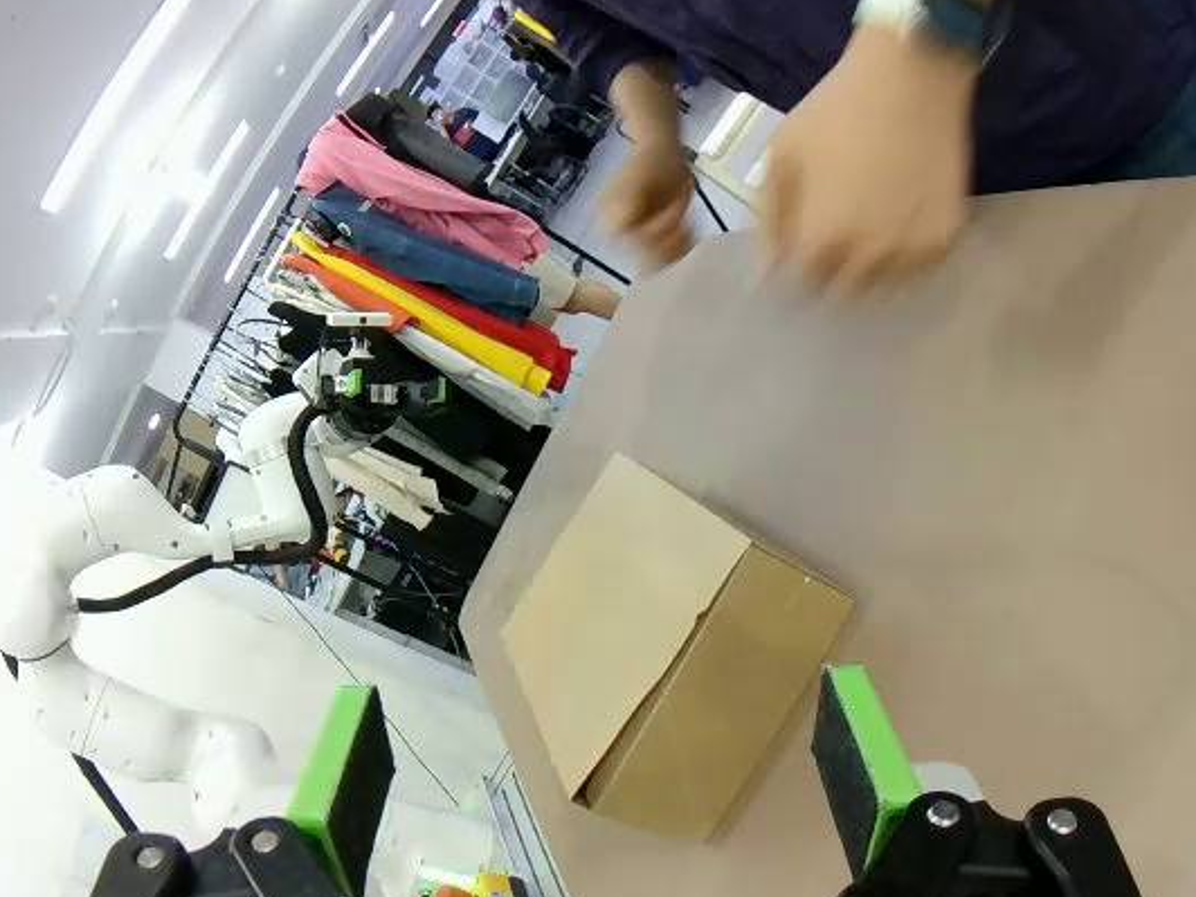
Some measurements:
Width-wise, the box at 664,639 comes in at 7 inches.
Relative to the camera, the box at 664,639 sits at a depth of 18 inches.
